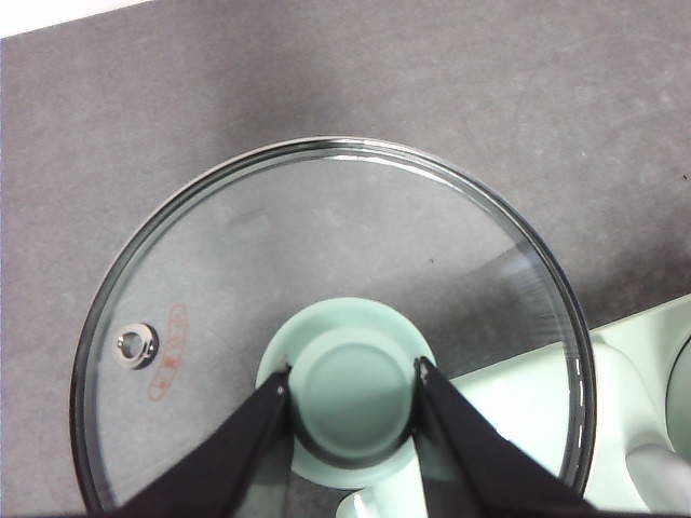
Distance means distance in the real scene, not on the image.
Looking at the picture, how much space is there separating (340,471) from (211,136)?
340mm

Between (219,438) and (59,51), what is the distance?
1.438 feet

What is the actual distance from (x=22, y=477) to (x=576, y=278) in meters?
0.419

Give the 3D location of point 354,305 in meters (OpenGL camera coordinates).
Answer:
(0.000, -0.011, -0.119)

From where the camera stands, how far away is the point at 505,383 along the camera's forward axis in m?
0.272

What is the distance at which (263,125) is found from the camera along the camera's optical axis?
39.8 centimetres

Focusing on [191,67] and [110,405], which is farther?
[191,67]

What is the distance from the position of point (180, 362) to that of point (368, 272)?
224 mm

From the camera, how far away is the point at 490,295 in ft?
1.223

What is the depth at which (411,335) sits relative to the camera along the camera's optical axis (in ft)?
0.395

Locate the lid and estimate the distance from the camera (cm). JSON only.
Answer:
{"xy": [325, 313], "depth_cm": 11.8}

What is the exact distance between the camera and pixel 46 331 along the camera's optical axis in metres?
0.352

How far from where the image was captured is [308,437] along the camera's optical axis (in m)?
0.104

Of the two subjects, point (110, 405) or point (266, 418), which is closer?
point (266, 418)

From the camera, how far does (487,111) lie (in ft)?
1.345

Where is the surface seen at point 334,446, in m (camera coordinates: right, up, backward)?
(-0.004, -0.039, -0.103)

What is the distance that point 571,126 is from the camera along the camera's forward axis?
0.410 metres

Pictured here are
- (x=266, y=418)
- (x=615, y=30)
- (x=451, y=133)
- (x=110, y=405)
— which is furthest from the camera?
(x=615, y=30)
